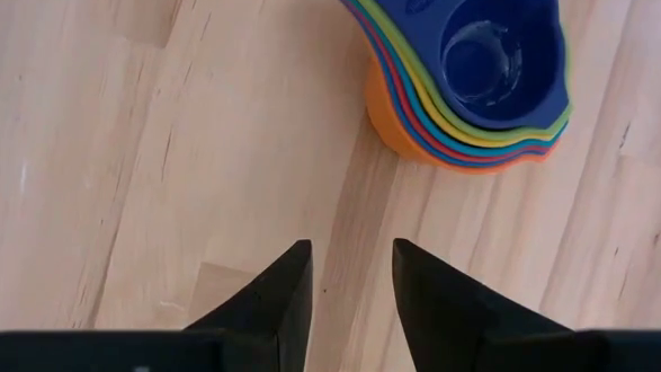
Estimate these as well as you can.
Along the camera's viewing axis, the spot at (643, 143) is 9in out.
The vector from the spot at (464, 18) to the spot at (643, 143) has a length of 7in.
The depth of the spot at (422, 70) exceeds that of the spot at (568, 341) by 4in.
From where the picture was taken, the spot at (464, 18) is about 6in away.
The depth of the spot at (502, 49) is 6in.
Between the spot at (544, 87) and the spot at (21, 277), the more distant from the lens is the spot at (21, 277).
